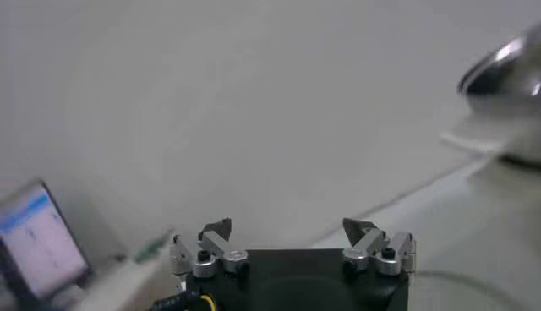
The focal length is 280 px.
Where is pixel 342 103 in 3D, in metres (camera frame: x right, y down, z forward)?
(0.143, -0.112, 0.571)

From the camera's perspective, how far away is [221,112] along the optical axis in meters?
0.593

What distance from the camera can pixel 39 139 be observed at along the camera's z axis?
0.634 metres

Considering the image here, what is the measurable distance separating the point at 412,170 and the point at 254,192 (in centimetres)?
34.8

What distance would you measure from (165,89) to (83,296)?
1.352 ft

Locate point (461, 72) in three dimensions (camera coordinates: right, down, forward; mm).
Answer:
(371, -168, 540)

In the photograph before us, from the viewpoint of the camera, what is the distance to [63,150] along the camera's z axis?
0.638 m

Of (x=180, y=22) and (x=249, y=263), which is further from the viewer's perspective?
(x=180, y=22)

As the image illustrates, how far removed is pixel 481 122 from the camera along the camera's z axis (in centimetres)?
25.9

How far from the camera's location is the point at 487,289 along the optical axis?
32.2cm

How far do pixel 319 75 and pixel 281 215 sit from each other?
320 millimetres

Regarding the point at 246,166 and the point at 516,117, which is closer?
the point at 516,117

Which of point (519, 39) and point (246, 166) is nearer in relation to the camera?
point (519, 39)

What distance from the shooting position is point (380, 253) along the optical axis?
0.530ft

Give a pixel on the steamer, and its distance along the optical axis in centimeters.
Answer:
(508, 73), 35.3 centimeters

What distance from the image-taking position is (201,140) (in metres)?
0.612

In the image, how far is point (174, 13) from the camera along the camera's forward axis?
55.1 cm

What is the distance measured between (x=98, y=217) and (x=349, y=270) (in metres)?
0.712
